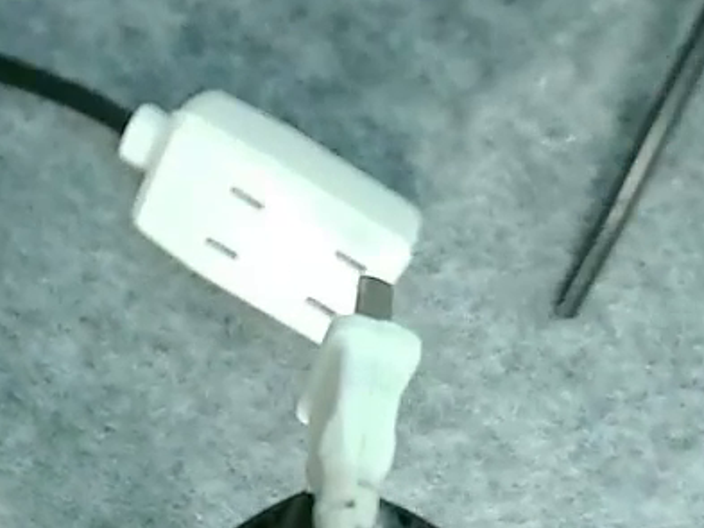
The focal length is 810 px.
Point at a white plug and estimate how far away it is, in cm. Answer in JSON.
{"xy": [258, 208], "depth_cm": 14.6}
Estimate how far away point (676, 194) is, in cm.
15.5
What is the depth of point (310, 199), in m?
0.144
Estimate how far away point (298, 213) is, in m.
0.146
